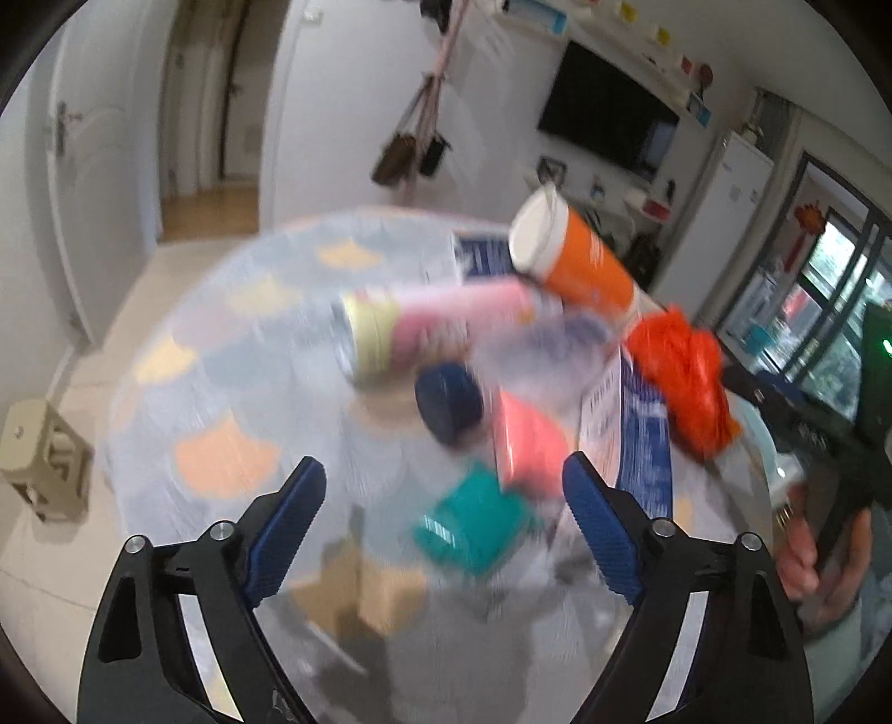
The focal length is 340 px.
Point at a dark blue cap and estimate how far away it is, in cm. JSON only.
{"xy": [449, 399], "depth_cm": 17.1}
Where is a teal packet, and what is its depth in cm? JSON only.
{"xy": [474, 521], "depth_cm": 13.5}
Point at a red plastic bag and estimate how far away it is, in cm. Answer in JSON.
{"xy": [686, 379], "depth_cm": 19.1}
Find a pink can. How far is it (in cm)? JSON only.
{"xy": [435, 329], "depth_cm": 20.6}
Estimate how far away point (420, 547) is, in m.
0.146
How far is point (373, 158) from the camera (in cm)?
142.9
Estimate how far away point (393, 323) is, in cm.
19.0
